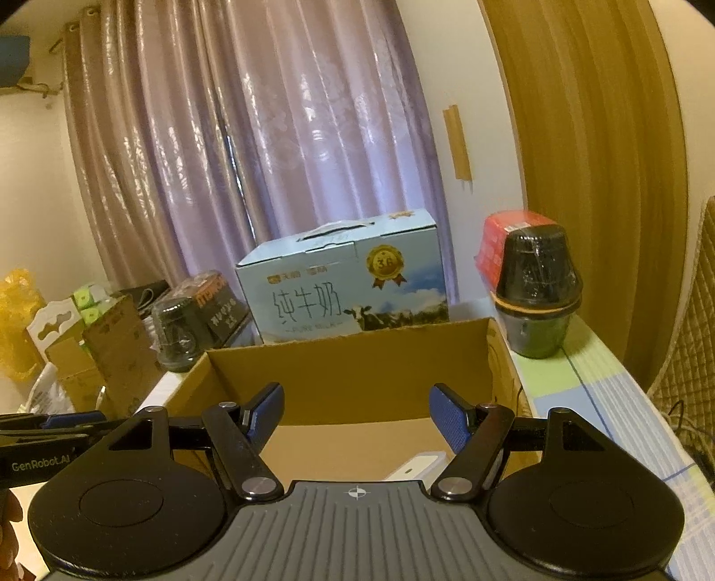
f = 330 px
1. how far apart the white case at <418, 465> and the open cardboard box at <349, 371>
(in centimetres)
12.8 cm
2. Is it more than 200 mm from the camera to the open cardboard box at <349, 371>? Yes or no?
yes
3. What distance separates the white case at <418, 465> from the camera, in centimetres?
27.4 cm
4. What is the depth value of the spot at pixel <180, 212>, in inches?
52.5 in
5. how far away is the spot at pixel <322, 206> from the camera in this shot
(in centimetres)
137.1 cm
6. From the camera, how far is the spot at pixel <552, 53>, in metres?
0.396 m
